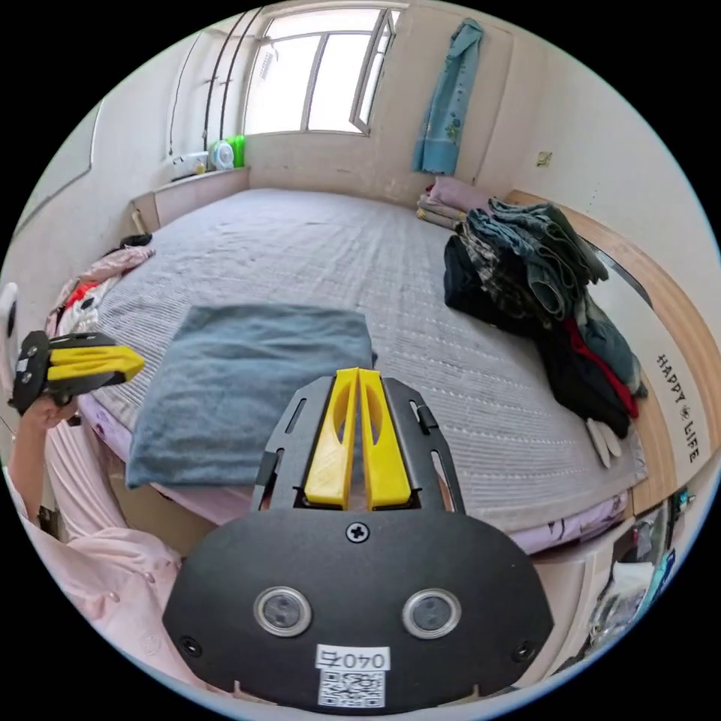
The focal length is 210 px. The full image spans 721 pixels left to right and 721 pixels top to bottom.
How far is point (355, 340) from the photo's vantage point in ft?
0.873

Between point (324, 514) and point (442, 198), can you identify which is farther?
point (442, 198)

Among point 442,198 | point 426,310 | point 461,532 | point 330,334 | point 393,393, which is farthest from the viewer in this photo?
point 442,198

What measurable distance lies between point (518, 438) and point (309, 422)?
354mm

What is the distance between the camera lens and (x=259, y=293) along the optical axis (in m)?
0.400

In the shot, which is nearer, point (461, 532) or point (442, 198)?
point (461, 532)

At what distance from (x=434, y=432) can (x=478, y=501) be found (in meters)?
0.233

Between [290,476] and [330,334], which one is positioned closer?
[290,476]

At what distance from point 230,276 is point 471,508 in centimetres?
64.2

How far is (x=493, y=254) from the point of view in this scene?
38.5 centimetres

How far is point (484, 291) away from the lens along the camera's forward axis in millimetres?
430

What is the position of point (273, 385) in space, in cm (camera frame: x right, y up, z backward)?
(-9.5, -1.9, -21.4)

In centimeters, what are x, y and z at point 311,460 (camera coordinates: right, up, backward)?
(-1.8, -3.2, -6.8)

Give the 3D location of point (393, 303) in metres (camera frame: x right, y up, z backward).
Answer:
(0.067, 0.140, -0.447)

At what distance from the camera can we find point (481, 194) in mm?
947

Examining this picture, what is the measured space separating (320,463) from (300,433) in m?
0.015

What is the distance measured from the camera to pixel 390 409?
0.088 meters

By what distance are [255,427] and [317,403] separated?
0.137m

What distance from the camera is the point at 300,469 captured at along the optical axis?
0.064 meters

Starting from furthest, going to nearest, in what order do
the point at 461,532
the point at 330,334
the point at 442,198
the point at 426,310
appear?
the point at 442,198
the point at 426,310
the point at 330,334
the point at 461,532

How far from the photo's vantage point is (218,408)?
191 millimetres

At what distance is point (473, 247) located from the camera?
1.546 ft

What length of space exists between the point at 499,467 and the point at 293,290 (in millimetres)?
495
